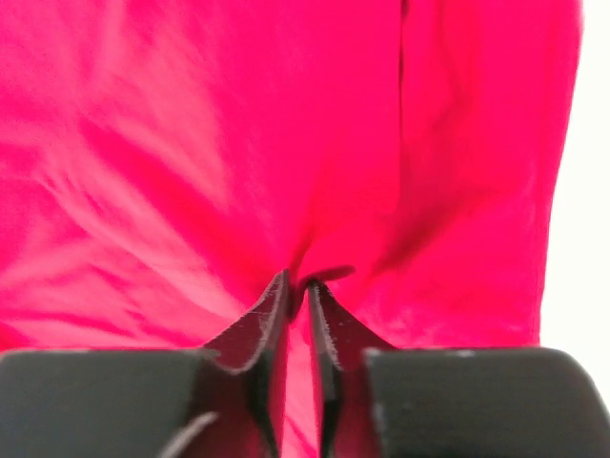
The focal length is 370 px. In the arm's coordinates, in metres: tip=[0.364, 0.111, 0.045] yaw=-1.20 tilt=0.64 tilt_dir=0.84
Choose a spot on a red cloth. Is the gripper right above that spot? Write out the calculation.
Red cloth: pixel (195, 148)
Going straight down, the gripper lands at: (306, 271)
Error right in the picture ~ -0.050 m
Error up in the picture ~ 0.050 m
Picture right, in the arm's axes = (cos(yaw), sin(yaw)) = (cos(-1.20), sin(-1.20)) = (0.362, -0.932)
Picture up, in the arm's axes = (-sin(yaw), cos(yaw)) = (0.932, 0.362)
Move = error right * picture right + error up * picture up = -0.050 * (0.362, -0.932) + 0.050 * (0.932, 0.362) = (0.029, 0.065) m
Target = tip + move = (0.364, 0.111) + (0.029, 0.065) = (0.393, 0.176) m
Length of the move = sqrt(0.029**2 + 0.065**2) = 0.071 m
Lined up (within 0.02 m)? 0.071 >= 0.02, so no
